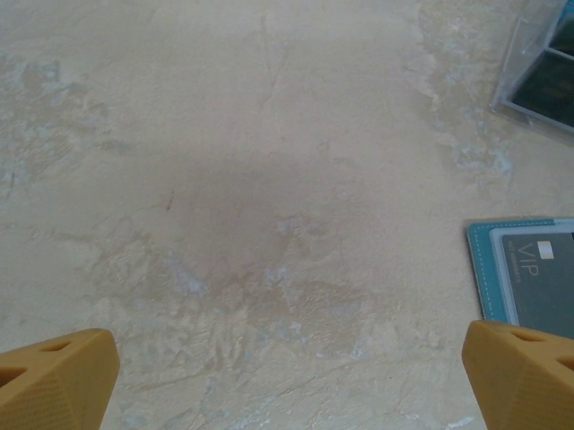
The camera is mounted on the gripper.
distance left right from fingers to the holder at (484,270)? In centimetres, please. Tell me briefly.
Roughly 12.1 centimeters right.
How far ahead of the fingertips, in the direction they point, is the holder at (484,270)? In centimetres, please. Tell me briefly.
10.7 centimeters forward.
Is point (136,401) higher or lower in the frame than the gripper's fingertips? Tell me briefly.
In the frame, point (136,401) appears lower than the gripper's fingertips.
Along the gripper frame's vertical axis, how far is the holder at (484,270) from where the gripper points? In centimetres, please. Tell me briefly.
Shift 5.3 centimeters down.
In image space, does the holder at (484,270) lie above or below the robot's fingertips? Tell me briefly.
The holder at (484,270) appears above the robot's fingertips in the photo.
